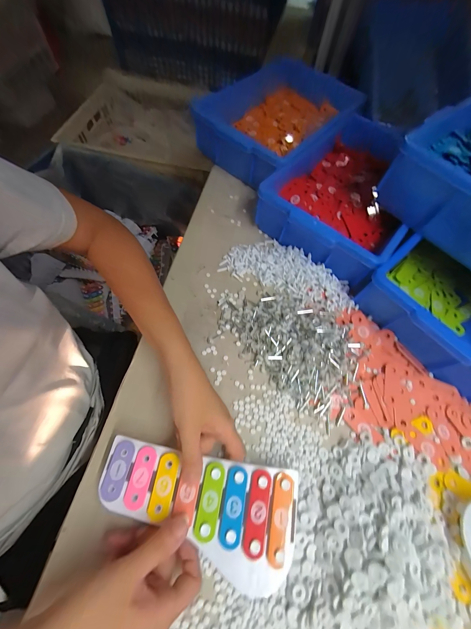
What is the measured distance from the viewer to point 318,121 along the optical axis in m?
0.612

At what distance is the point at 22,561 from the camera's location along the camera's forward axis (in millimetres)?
339

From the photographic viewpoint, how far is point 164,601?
0.219 m

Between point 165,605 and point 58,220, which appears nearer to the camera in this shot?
point 165,605

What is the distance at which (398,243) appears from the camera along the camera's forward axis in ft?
1.262

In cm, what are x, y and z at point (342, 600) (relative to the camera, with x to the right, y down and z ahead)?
(10.9, 29.0, 24.4)

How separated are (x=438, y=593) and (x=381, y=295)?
0.349 meters

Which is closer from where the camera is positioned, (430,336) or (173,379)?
(173,379)

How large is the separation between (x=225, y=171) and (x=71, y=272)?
0.923m

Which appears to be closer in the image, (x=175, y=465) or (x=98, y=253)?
(x=175, y=465)

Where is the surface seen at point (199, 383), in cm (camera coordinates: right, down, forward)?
(-4.2, 8.0, 28.0)

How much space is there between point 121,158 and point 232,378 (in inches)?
39.66

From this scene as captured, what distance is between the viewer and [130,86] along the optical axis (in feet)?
4.087

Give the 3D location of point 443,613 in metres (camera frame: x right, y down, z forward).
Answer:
(0.225, 0.323, 0.260)

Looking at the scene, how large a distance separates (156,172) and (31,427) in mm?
944

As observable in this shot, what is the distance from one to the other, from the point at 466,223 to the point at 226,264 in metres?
0.358

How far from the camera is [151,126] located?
3.615ft

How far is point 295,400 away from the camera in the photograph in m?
0.359

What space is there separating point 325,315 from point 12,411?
0.439 m

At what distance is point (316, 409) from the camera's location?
1.151 feet

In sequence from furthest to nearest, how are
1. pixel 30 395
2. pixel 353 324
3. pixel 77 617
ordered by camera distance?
pixel 353 324 > pixel 30 395 > pixel 77 617

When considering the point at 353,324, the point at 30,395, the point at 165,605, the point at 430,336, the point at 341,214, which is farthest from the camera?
the point at 341,214

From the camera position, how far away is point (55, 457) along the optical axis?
0.298 m
